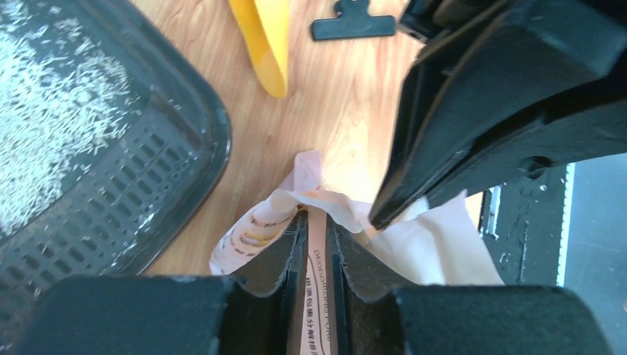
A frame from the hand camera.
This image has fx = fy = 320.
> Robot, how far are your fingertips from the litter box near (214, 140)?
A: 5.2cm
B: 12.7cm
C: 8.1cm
B
